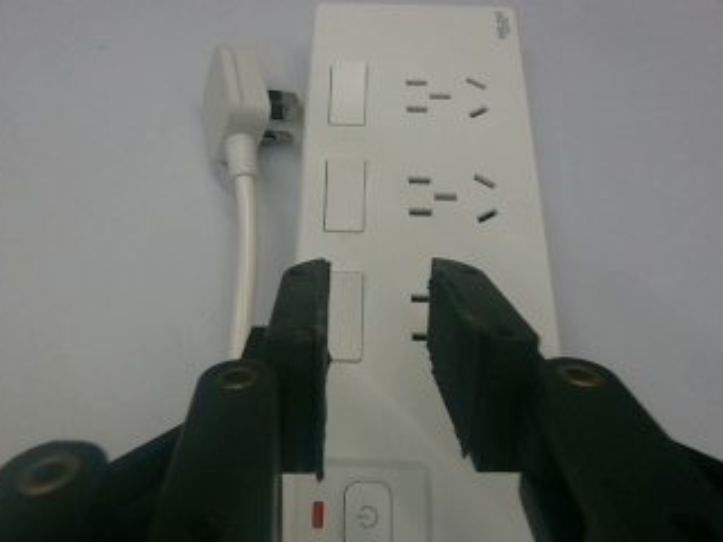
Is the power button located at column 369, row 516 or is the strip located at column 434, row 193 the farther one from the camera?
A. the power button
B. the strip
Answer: B
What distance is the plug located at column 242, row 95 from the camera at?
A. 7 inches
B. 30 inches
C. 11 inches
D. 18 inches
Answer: A
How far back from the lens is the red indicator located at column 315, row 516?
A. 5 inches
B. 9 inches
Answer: A
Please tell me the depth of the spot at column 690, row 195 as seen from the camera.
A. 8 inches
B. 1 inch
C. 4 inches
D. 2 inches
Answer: A
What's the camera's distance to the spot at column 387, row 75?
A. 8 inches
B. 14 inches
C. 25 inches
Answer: A
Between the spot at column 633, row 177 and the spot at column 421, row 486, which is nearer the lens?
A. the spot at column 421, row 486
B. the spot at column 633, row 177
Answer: A
